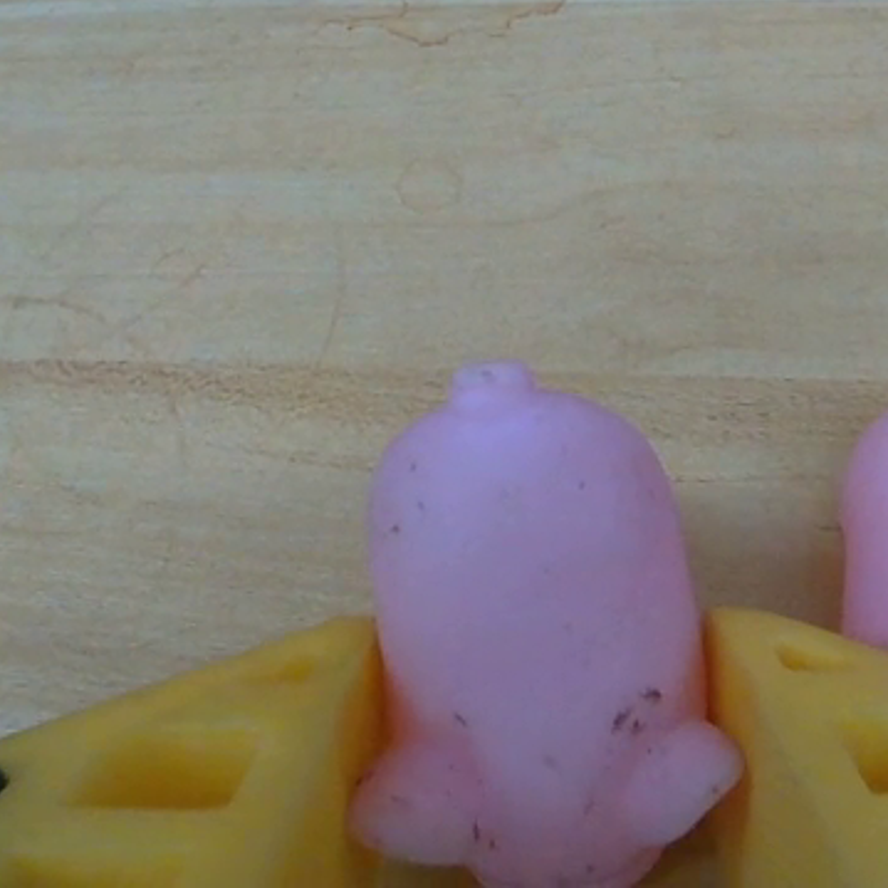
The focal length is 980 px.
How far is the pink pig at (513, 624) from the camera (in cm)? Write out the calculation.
Actual span ≈ 2.8 cm
Opposite edges: (378, 617), (702, 636)
Apparent span = √((702 - 378)² + (636 - 617)²) = 325 px
Depth = focal length × actual span / apparent span = 980 × 2.8 / 325 = 8.4 cm
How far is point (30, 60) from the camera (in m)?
0.16
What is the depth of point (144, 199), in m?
0.15
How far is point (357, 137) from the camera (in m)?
0.15
